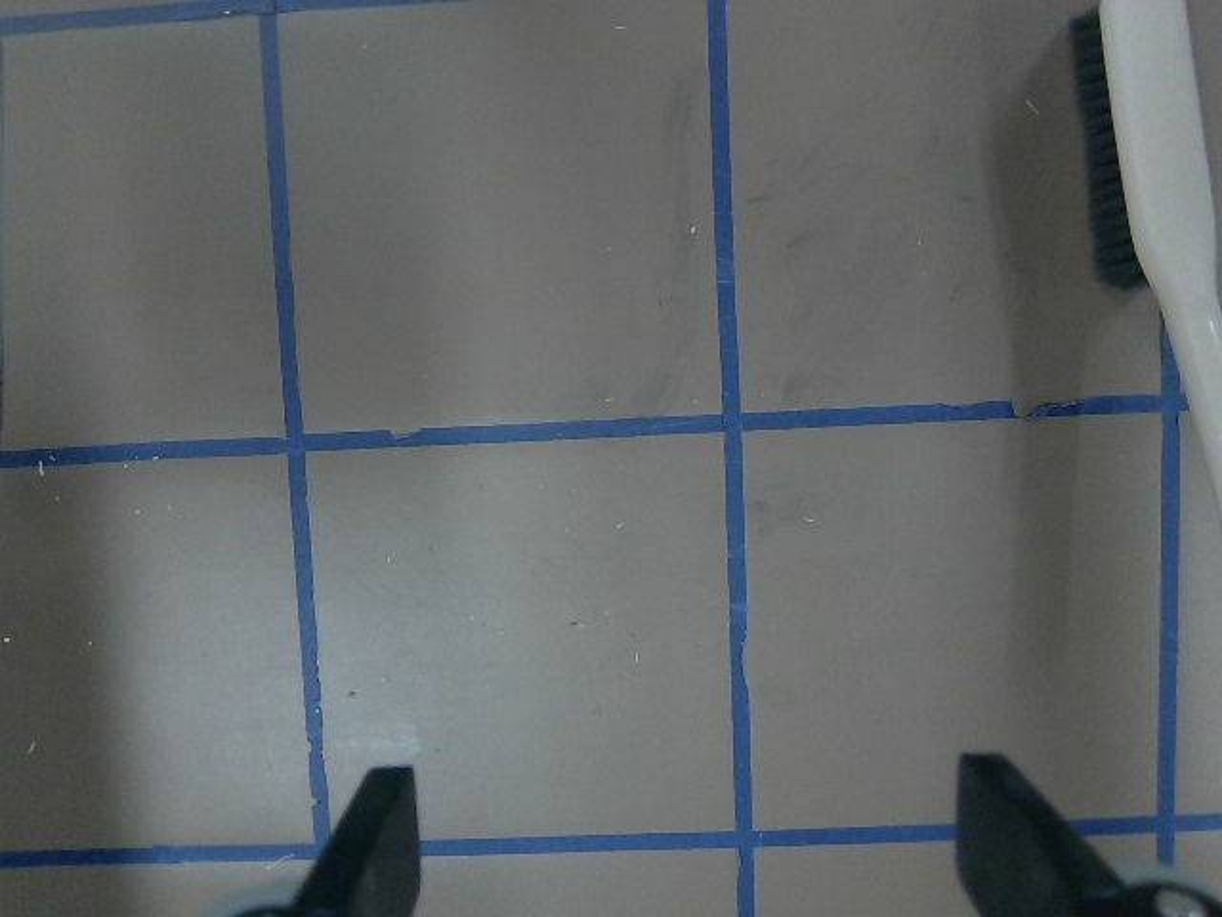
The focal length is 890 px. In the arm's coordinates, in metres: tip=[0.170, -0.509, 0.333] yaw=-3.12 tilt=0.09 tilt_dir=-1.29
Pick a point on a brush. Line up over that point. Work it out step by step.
Brush: pixel (1146, 172)
Where the gripper would land: (657, 555)
Gap right in the image: about 0.237 m
Gap up in the image: about 0.186 m
Image right, in the arm's axes = (cos(yaw), sin(yaw)) = (cos(-3.12), sin(-3.12)) = (-1.000, -0.022)
Image up, in the arm's axes = (-sin(yaw), cos(yaw)) = (0.022, -1.000)
Move = gap right * image right + gap up * image up = 0.237 * (-1.000, -0.022) + 0.186 * (0.022, -1.000) = (-0.233, -0.191) m
Goal = tip + move = (0.170, -0.509) + (-0.233, -0.191) = (-0.063, -0.700) m
Length of the move = sqrt((-0.233)^2 + (-0.191)^2) = 0.301 m
Lined up before moving (within 0.02 m)? 0.301 >= 0.02, so no
